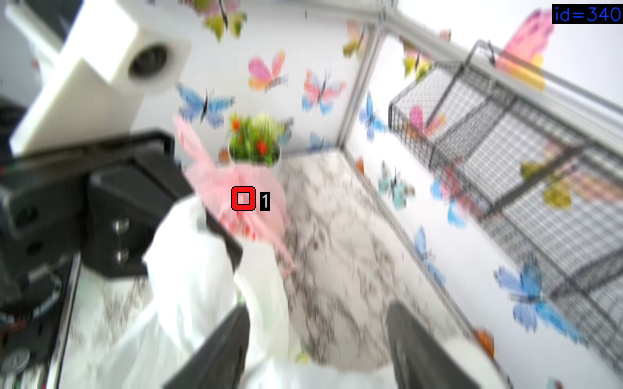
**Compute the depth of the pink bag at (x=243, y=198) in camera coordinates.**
41.4 cm

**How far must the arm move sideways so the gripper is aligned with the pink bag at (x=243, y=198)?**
Left by 13.6 cm

